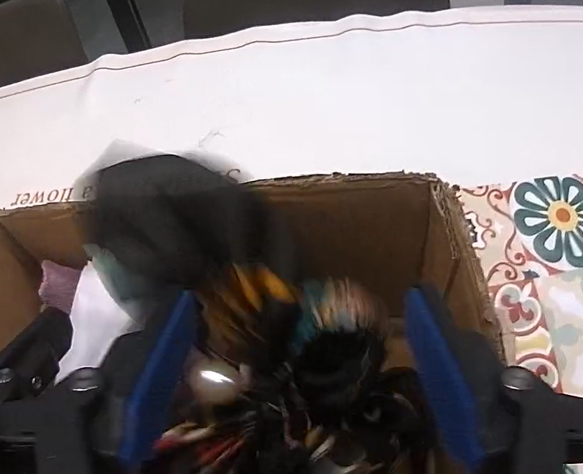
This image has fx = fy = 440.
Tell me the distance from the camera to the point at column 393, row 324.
28.5 cm

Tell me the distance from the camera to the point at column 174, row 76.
51.4 cm

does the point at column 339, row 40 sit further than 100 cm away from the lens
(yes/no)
no

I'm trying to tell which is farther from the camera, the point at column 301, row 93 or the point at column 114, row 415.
the point at column 301, row 93

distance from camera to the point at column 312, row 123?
42.8 cm

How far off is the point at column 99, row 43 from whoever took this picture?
154.8 cm

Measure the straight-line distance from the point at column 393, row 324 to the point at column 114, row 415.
23.3 cm

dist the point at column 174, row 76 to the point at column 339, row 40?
21.1 cm

